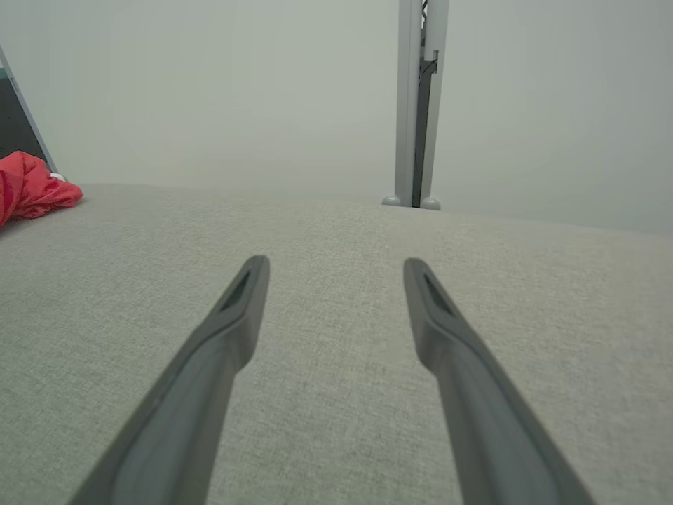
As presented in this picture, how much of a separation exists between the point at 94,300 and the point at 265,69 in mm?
540

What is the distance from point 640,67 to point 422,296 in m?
0.62

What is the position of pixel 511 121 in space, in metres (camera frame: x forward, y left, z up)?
(0.558, -0.291, 0.218)

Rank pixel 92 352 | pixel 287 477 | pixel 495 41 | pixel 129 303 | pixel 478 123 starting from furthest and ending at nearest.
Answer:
pixel 478 123 > pixel 495 41 > pixel 129 303 > pixel 92 352 > pixel 287 477

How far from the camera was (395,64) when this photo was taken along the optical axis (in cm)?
57.0

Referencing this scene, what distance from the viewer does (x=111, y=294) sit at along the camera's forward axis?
0.27 meters

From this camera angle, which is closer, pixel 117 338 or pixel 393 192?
pixel 117 338

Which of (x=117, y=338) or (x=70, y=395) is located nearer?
(x=70, y=395)

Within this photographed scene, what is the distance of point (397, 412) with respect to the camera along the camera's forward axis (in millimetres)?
176

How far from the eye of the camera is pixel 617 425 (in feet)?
0.53

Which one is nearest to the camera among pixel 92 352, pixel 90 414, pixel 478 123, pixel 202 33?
pixel 90 414

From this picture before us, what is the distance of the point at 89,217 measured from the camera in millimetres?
411

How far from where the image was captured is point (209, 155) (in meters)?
0.79

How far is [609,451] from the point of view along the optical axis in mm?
152

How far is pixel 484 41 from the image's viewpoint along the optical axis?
1.684 feet

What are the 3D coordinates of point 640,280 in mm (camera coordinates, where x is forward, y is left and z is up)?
(254, -234, -22)

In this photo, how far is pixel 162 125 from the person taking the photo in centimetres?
78.6

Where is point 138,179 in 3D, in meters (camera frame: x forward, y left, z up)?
(0.900, 0.521, 0.194)

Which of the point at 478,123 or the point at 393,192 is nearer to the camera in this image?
the point at 478,123

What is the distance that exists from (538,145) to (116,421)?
2.147 ft

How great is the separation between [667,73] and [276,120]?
63.9 cm

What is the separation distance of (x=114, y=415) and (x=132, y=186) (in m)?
0.42

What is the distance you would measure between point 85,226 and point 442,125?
55.4 centimetres
